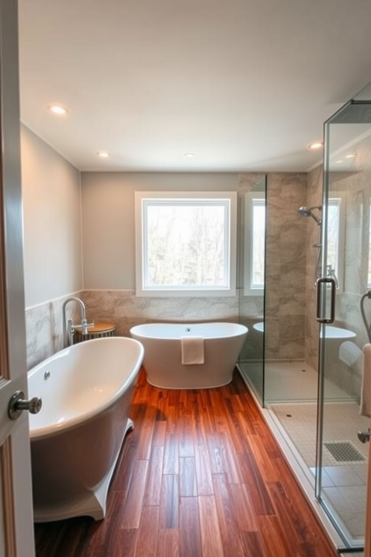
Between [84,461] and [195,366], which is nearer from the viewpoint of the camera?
[84,461]

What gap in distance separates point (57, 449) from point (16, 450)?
0.54 m

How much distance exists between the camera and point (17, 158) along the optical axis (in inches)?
31.4

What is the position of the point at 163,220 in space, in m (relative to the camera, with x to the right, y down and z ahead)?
(-0.28, -0.73, 3.38)

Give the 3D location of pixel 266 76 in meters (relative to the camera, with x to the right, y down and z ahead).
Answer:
(0.46, -1.16, 1.53)

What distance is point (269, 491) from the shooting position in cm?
157

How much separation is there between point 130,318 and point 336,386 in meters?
2.25

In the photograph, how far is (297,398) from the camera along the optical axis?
2.60 meters

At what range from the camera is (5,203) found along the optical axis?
0.72m

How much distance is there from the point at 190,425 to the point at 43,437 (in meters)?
1.35

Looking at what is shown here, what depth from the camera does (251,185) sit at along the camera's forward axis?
10.8ft

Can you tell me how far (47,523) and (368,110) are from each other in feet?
10.2

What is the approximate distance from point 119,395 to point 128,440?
857 millimetres

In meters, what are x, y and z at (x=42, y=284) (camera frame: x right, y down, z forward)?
(-1.24, 0.05, 2.31)

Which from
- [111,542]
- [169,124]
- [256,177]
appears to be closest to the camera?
[111,542]

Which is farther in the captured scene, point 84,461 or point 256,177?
point 256,177

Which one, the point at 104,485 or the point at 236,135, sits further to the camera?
the point at 236,135

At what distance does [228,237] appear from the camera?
336cm

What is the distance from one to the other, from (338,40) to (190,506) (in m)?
2.52

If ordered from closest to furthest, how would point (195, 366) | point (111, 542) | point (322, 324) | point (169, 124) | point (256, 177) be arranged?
point (111, 542)
point (322, 324)
point (169, 124)
point (195, 366)
point (256, 177)

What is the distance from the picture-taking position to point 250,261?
3051 millimetres

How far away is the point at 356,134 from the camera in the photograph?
192 cm

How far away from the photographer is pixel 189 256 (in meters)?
3.42
